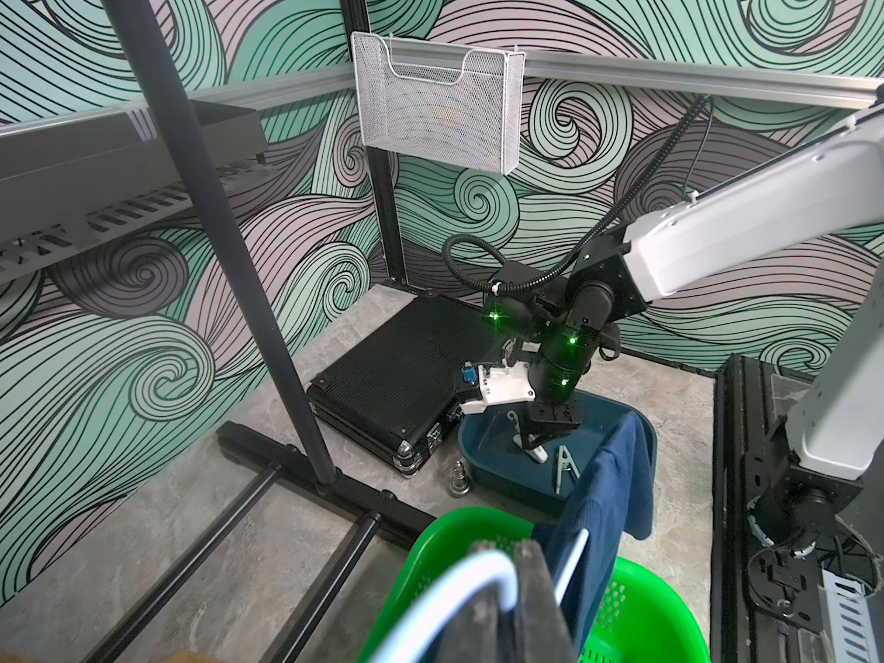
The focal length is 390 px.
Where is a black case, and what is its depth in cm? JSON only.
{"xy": [383, 394], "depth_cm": 56.0}
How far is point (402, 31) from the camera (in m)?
0.648
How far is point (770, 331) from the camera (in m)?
0.674
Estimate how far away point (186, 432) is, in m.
0.586
